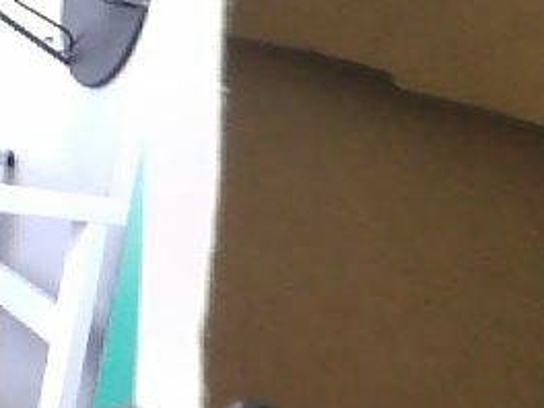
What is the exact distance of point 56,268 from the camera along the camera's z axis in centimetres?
251.2

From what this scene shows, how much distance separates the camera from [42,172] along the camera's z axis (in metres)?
2.67

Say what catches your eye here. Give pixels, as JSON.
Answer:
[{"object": "board", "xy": [464, 326]}]

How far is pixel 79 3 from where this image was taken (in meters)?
2.54

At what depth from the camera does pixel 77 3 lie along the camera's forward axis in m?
2.54

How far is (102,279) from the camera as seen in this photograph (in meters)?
2.24

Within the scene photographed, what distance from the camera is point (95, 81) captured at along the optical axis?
2.43 metres

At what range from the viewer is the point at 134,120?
2.29 meters

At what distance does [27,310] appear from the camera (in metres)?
2.37
